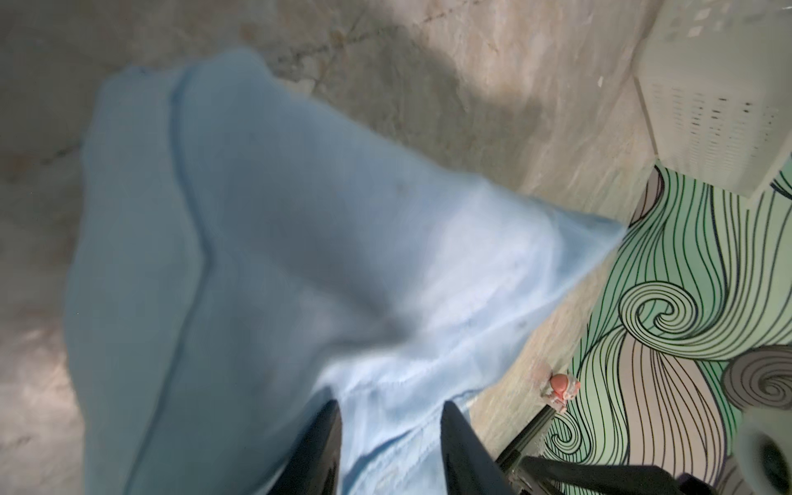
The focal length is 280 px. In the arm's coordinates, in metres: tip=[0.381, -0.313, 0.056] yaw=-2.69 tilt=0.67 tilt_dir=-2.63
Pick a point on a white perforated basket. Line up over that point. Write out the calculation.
White perforated basket: pixel (713, 67)
Spot straight below the gripper: (326, 339)
Error right in the picture ≈ 0.283 m
Error up in the picture ≈ 0.116 m
Picture right, in the arm's axes = (cos(yaw), sin(yaw)) = (cos(-2.69), sin(-2.69)) = (-0.900, -0.436)
Picture up, in the arm's axes = (-sin(yaw), cos(yaw)) = (0.436, -0.900)
Move = error right × picture right + error up × picture up = 0.283 × (-0.900, -0.436) + 0.116 × (0.436, -0.900) = (-0.204, -0.228) m
Goal = tip + move = (0.381, -0.313) + (-0.204, -0.228) = (0.177, -0.541) m
Distance to move = √((-0.204)² + (-0.228)²) = 0.306 m
Lined up already (within 0.02 m)? 0.306 ≥ 0.02, so no
